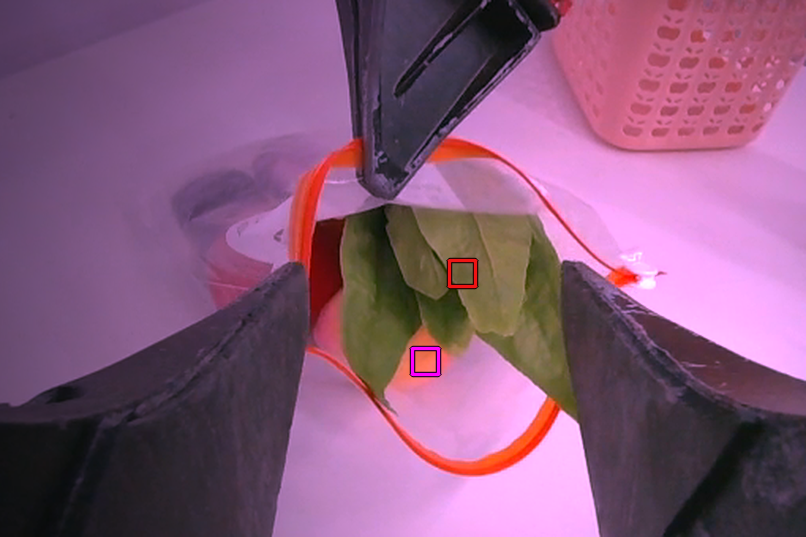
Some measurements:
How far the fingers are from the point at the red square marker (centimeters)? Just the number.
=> 10.1
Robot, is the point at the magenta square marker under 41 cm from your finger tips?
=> Yes
